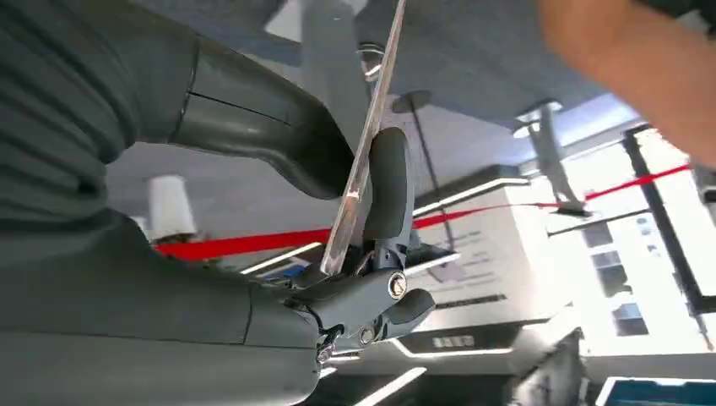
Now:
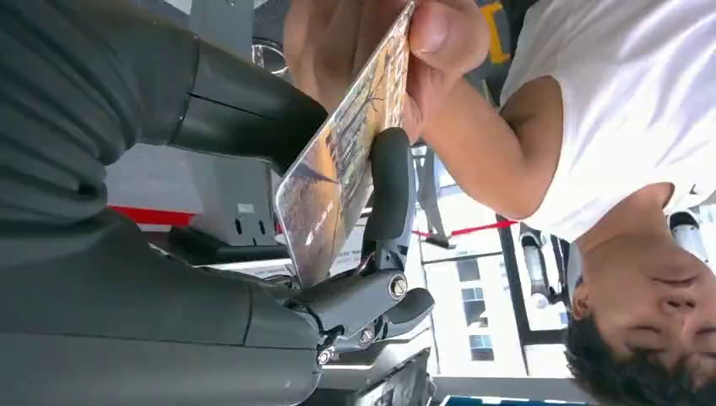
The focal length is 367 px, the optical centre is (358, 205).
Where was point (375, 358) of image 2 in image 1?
[512, 340]
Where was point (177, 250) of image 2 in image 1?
hidden
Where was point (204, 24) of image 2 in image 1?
[315, 45]
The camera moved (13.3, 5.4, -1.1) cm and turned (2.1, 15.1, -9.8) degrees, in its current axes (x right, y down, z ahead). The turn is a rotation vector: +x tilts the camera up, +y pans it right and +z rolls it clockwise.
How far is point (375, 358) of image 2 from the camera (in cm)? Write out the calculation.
In image 1: (512, 340)
Lens distortion: small
Corrected for the turn = (512, 340) rotated by (-2.1, -15.1, 9.8) degrees = (385, 362)
Shift in x = 385 − 375 = 10 px
Pixels from centre = 385 − 358 = 27 px
Depth = (focal length × move right − pixels from centre × move ahead) / shift = (367 × 13.3 − 27 × (-1.1)) / 10 = (4881.1 − (-29.7)) / 10 = 4910.8 / 10 = 491.1 cm
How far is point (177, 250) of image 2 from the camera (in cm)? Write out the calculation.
In image 1: hidden, so can't triangulate
Depth by eye ≈ 102.8 cm
